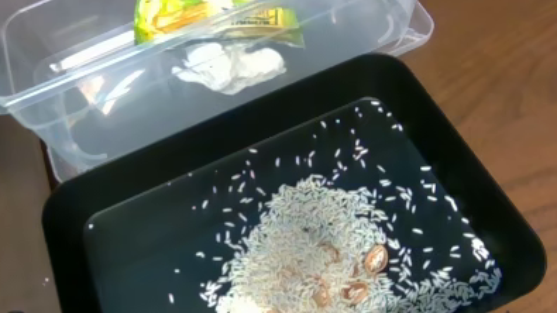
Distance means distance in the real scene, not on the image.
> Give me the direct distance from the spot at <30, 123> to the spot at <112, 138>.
0.064 metres.
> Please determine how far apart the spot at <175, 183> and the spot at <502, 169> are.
0.229 metres.
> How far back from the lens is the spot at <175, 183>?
0.334 metres.
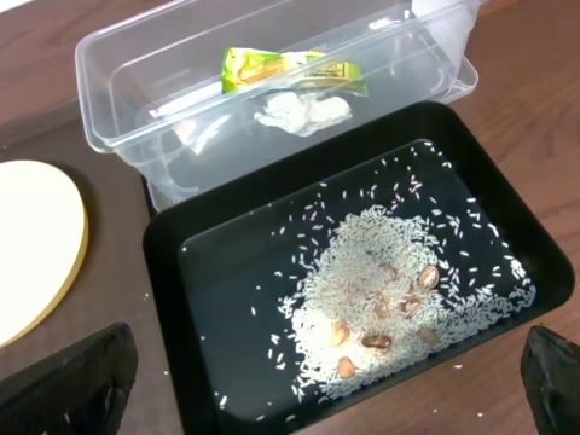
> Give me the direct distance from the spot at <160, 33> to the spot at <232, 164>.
0.126 metres.
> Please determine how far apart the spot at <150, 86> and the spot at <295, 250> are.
0.207 metres.
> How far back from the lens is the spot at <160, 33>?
0.342 metres.
